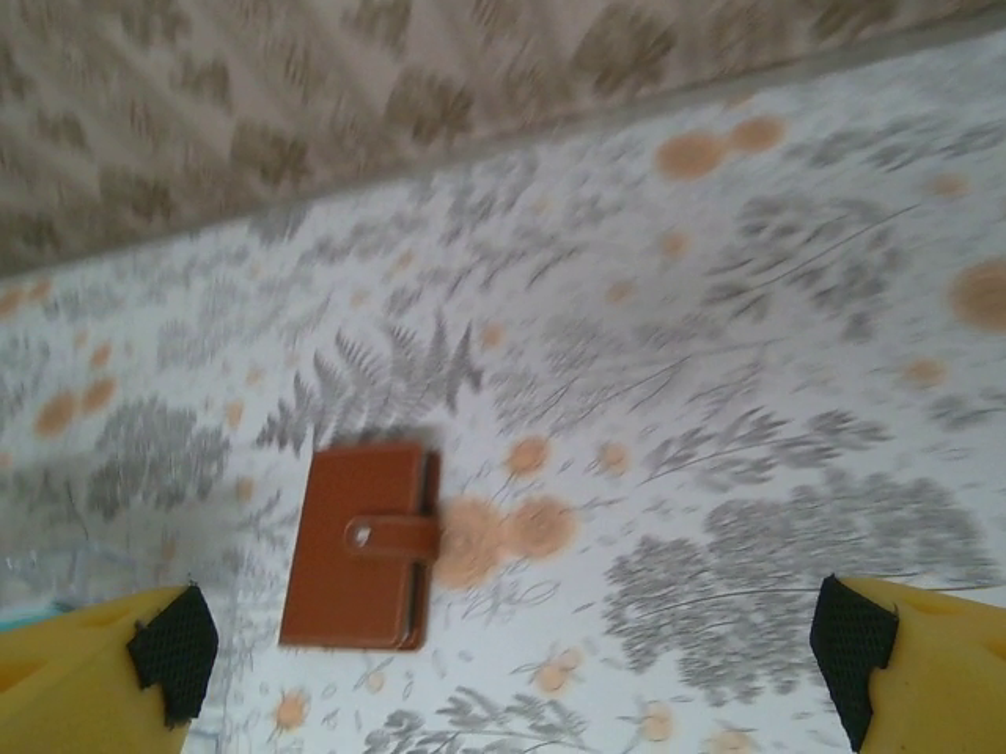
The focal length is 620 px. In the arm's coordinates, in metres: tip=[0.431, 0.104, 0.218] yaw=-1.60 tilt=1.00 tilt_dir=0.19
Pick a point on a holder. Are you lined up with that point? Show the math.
Holder: at (359, 544)
Spot straight below the gripper: (672, 682)
Error right in the picture ≈ -0.142 m
Error up in the picture ≈ 0.068 m
Picture right, in the arm's axes = (cos(yaw), sin(yaw)) = (cos(-1.60), sin(-1.60)) = (-0.029, -1.000)
Picture up, in the arm's axes = (-sin(yaw), cos(yaw)) = (1.000, -0.029)
Move = error right × picture right + error up × picture up = -0.142 × (-0.029, -1.000) + 0.068 × (1.000, -0.029) = (0.072, 0.140) m
Goal = tip + move = (0.431, 0.104) + (0.072, 0.140) = (0.503, 0.244) m
Distance to move = √(0.072² + 0.140²) = 0.157 m
Lined up (within 0.02 m)? 0.157 ≥ 0.02, so no
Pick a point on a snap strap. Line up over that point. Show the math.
Snap strap: at (389, 539)
Spot straight below the gripper: (672, 682)
Error right in the picture ≈ -0.125 m
Error up in the picture ≈ 0.068 m
Picture right, in the arm's axes = (cos(yaw), sin(yaw)) = (cos(-1.60), sin(-1.60)) = (-0.029, -1.000)
Picture up, in the arm's axes = (-sin(yaw), cos(yaw)) = (1.000, -0.029)
Move = error right × picture right + error up × picture up = -0.125 × (-0.029, -1.000) + 0.068 × (1.000, -0.029) = (0.072, 0.123) m
Goal = tip + move = (0.431, 0.104) + (0.072, 0.123) = (0.503, 0.227) m
Distance to move = √(0.072² + 0.123²) = 0.143 m
Lined up already (within 0.02 m)? 0.143 ≥ 0.02, so no
